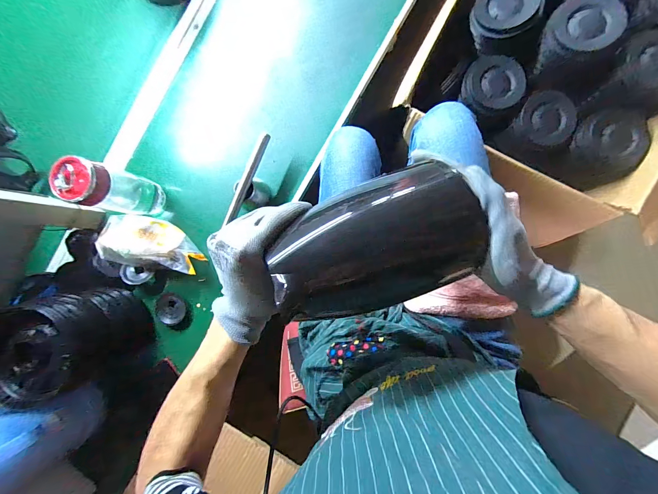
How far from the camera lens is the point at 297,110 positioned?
0.581 m

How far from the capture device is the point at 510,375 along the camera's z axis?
0.288 meters

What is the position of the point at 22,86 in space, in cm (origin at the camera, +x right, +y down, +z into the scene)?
(-69.5, -36.3, 68.5)

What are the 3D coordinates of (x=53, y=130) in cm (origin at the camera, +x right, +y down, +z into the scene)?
(-64.4, -27.2, 70.8)

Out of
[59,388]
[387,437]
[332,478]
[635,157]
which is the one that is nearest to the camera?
[332,478]

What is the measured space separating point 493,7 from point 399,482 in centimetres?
77.1

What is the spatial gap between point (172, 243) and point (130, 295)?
0.159 meters

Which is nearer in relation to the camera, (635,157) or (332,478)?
(332,478)

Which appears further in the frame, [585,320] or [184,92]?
[184,92]

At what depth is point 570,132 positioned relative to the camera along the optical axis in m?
0.615

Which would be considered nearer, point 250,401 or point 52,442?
point 52,442

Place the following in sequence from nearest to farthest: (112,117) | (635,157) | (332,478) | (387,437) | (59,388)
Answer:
(332,478) → (387,437) → (59,388) → (635,157) → (112,117)

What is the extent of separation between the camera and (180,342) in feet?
1.953

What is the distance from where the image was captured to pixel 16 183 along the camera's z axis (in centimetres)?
62.8

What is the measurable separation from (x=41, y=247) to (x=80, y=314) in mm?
207

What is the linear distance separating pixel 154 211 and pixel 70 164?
0.171 m

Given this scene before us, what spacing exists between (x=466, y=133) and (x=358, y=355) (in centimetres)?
35.6

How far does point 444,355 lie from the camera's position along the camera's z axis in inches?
16.02

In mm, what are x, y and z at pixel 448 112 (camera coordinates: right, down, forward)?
(177, -198, 447)

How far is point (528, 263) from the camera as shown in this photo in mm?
270

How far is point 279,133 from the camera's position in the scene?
58.0 centimetres

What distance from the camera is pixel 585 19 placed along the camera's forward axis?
21.40 inches

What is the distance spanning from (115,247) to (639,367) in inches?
28.50
